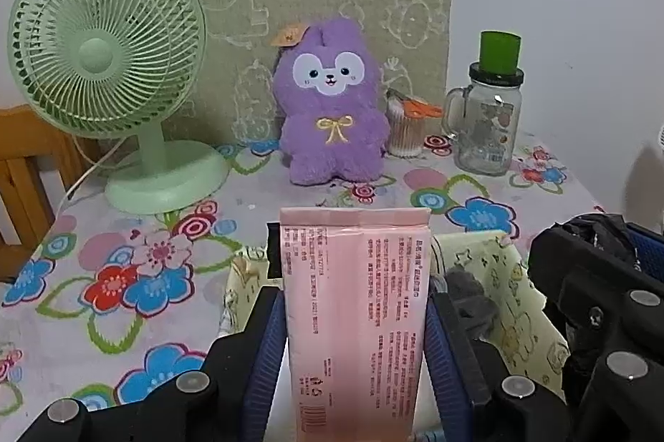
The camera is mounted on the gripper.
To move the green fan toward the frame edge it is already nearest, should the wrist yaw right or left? Right
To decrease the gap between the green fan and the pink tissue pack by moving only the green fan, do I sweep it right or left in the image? Right
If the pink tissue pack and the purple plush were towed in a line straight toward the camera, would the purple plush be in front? No
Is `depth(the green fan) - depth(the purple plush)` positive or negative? Negative
